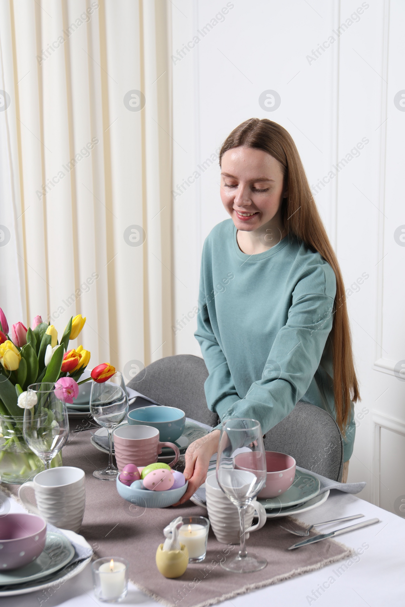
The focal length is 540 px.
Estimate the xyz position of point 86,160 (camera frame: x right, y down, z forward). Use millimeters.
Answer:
(-590, -725, 2758)

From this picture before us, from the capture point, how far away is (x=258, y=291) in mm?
1513

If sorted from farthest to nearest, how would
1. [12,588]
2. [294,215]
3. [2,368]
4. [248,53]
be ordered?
[248,53] → [294,215] → [2,368] → [12,588]

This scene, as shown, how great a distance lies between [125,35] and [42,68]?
512 millimetres

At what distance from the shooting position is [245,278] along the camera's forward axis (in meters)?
1.54

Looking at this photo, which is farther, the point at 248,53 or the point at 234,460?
the point at 248,53

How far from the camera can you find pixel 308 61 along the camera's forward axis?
2.10 meters

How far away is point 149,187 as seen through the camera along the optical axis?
3014 mm

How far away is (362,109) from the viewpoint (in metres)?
1.89

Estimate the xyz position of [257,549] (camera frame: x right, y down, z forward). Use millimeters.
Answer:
(81, 367, 806)

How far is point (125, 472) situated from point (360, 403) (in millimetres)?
1314

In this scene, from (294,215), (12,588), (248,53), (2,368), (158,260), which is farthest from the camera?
(158,260)

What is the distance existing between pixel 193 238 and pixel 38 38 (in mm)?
1239

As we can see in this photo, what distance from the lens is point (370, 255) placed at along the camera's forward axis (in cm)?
192

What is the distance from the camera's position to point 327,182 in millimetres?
2061

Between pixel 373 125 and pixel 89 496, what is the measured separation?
151cm

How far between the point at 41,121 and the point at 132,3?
800mm

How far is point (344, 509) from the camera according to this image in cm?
93

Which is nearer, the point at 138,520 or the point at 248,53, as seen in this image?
the point at 138,520

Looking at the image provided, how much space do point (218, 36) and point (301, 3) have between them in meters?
0.64

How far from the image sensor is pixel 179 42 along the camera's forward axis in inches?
116

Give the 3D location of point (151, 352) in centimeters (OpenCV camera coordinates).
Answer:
(-29, 29, 314)

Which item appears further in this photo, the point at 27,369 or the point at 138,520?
the point at 27,369
